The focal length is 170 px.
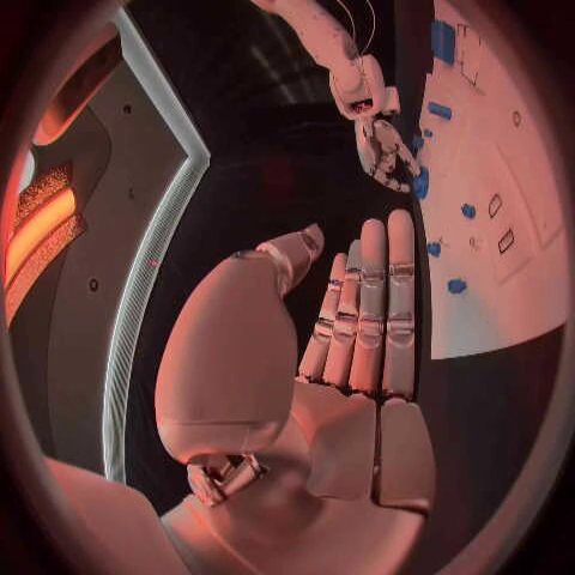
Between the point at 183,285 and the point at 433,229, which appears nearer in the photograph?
the point at 433,229

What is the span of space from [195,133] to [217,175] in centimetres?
64.5

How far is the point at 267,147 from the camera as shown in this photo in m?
1.233

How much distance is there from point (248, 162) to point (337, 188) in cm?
86.8

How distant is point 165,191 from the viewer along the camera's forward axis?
128.6 cm

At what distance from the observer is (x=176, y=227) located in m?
1.336

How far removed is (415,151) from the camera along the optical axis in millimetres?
303

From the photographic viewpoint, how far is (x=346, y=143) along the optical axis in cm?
96.0

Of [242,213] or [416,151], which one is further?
[242,213]

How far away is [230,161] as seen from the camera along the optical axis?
1385mm

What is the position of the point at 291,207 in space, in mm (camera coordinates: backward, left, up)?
(-925, -8, 377)

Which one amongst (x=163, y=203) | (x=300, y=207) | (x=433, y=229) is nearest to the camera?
(x=433, y=229)

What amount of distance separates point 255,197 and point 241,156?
2.025 feet

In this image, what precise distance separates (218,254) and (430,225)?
3.554 ft

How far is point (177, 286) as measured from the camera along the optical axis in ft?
3.450

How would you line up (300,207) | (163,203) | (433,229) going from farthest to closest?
(163,203)
(300,207)
(433,229)

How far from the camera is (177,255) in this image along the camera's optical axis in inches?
46.11

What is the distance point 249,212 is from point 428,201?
0.997 meters

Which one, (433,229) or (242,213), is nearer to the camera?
(433,229)

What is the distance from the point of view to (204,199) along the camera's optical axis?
1.312m

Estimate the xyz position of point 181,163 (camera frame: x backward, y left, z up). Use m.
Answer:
(-1.396, 1.245, 1.125)

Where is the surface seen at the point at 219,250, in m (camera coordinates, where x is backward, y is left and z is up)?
(-1.017, 0.474, 0.192)

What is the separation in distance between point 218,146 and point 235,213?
1.085 metres
